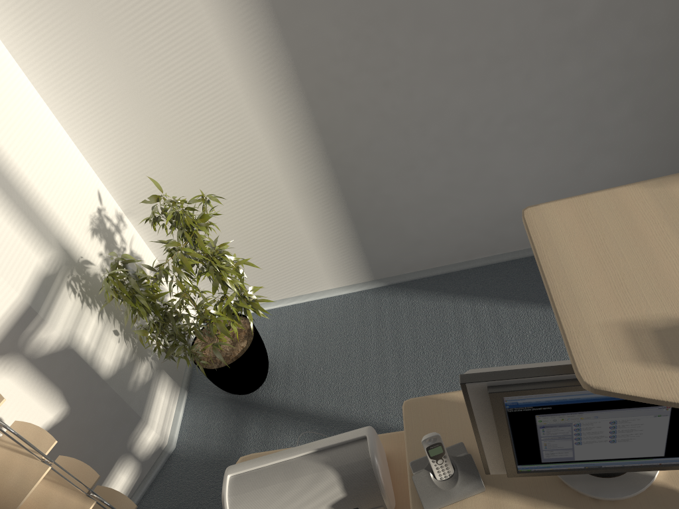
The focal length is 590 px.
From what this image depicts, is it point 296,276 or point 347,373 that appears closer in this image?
point 347,373

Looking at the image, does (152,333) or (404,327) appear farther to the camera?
(404,327)

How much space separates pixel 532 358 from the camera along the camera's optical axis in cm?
259

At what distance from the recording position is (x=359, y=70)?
7.73 feet

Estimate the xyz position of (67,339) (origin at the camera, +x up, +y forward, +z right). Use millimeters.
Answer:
(-331, 2286, -1058)

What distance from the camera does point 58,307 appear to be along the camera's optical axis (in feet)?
7.47

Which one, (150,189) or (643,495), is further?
(150,189)

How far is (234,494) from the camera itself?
1.55 meters

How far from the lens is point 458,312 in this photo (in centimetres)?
289

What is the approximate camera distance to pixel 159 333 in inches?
99.8

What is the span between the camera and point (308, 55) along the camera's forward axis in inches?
91.1

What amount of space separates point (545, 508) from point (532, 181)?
68.7 inches

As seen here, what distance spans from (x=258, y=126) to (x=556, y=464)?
1.82 metres

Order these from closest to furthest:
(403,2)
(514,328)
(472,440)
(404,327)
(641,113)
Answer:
1. (472,440)
2. (403,2)
3. (641,113)
4. (514,328)
5. (404,327)

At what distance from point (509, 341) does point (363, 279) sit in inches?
33.6

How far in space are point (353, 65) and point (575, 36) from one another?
861 mm

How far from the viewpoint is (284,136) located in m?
2.56

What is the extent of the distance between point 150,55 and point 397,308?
1648 mm

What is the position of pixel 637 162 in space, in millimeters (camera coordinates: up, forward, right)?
(416, 2646, 1341)

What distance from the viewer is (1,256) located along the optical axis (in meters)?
2.05

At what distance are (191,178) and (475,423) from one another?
6.36ft

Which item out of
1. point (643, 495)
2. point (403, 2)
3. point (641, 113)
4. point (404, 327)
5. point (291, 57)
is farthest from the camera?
point (404, 327)

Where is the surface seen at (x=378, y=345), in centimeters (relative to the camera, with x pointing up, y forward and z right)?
(-45, 289, 19)
